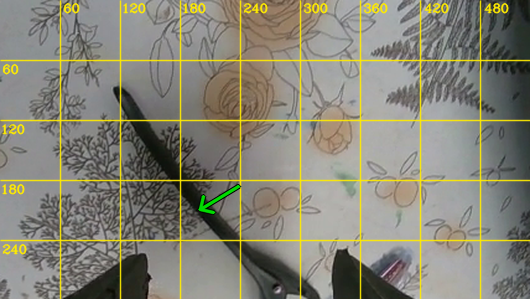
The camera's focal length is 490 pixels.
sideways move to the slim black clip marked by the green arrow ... 0.6 inches left
